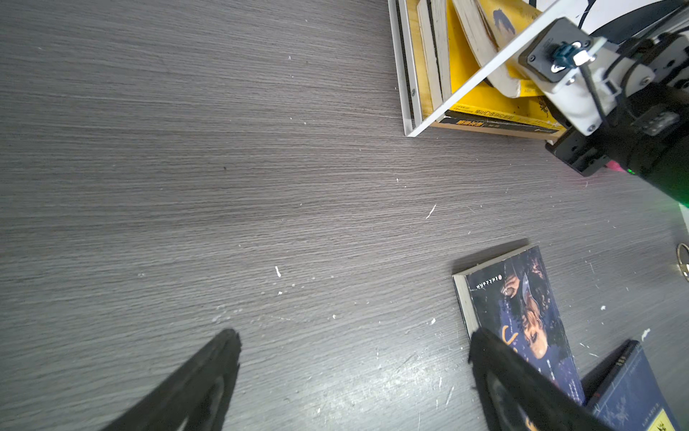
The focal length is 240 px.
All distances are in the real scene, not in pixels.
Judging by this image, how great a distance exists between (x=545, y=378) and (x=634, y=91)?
0.244m

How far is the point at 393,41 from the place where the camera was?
1.035 feet

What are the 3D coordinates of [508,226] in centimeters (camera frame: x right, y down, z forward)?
(21.8, 2.7, 33.8)

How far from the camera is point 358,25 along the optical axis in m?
0.308

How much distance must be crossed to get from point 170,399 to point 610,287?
0.580 m

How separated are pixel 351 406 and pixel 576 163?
11.81 inches

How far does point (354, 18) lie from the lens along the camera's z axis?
308 millimetres

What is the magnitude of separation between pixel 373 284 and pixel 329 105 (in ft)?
0.622

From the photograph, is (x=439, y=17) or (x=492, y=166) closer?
(x=439, y=17)

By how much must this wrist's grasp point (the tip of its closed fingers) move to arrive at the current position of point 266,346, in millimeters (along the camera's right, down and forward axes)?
(-73, 61, 111)

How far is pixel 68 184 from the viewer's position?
0.182 meters

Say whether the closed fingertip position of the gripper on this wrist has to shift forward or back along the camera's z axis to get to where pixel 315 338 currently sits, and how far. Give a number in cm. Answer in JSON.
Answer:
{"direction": "forward", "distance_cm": 12.4}

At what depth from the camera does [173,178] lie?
0.677 feet

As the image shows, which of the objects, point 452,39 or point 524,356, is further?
point 524,356

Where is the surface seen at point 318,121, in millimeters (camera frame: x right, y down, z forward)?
(-38, -87, 263)

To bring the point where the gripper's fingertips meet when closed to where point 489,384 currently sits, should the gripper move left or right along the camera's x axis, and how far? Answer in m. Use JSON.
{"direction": "right", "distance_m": 0.047}

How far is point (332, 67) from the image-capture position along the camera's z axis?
0.929ft

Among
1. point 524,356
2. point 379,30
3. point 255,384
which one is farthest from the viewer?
point 379,30

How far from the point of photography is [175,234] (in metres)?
0.199

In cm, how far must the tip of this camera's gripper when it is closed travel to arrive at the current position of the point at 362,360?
16.0

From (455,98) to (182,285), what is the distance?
283mm

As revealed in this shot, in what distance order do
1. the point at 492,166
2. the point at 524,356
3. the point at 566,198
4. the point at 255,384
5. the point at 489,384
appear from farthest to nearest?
the point at 566,198 > the point at 492,166 > the point at 524,356 > the point at 255,384 > the point at 489,384

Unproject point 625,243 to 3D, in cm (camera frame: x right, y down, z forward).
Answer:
(49.2, 6.4, 43.5)

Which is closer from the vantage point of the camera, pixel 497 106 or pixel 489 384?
pixel 489 384

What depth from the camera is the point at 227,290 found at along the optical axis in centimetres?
20.4

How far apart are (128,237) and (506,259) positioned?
0.385m

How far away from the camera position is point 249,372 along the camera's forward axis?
0.198 m
